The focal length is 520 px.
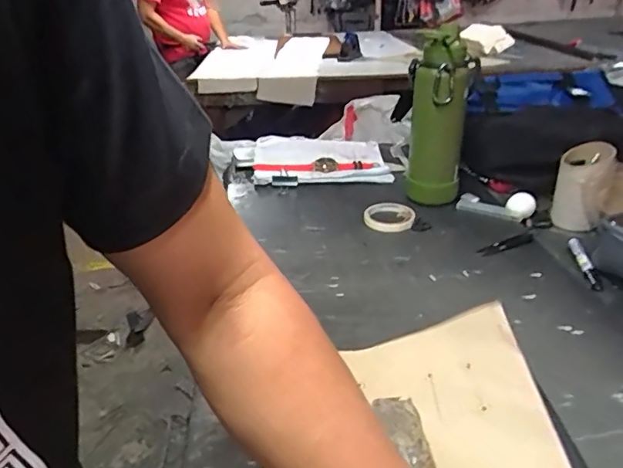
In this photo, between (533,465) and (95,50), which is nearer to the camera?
(95,50)

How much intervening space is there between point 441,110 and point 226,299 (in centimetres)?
69.8

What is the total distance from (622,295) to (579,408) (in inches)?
10.87

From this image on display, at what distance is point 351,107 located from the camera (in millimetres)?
1789

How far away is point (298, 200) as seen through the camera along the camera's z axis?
104.0cm

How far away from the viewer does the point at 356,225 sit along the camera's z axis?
917 mm

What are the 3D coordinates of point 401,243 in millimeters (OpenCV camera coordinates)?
(143, 15, 829)

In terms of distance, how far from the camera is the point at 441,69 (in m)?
0.88

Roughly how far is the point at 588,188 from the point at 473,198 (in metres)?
0.19

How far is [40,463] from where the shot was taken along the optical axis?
0.772 ft

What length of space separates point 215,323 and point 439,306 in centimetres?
43.4

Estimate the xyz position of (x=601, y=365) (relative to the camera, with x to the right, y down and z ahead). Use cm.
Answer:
(31.4, 14.3, 56.4)

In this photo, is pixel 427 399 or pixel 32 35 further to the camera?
pixel 427 399

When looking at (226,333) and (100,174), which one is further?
(226,333)

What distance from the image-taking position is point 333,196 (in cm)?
98.8

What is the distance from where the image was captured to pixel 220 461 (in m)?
0.46

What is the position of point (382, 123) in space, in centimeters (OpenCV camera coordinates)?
(22.5, -34.7, 164.1)

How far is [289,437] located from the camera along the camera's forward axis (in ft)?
0.94

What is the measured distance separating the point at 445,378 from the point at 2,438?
407 millimetres

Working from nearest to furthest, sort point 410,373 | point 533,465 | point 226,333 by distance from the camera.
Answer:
1. point 226,333
2. point 533,465
3. point 410,373

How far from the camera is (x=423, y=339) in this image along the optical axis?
562mm

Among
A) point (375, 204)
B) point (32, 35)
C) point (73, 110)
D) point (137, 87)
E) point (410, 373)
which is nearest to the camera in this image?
point (32, 35)

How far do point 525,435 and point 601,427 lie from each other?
90 millimetres
